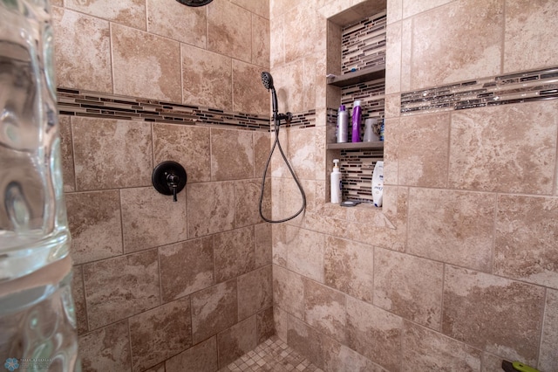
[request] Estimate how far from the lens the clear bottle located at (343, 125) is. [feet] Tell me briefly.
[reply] 5.2 feet from the camera.
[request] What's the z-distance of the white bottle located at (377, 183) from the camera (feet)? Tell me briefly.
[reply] Close to 4.9 feet.
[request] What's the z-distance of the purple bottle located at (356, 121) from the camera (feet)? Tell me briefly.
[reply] About 5.1 feet.
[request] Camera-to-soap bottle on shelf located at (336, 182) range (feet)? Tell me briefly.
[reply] Approximately 5.3 feet.
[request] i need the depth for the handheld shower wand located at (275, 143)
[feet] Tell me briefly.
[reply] Roughly 5.7 feet from the viewpoint.
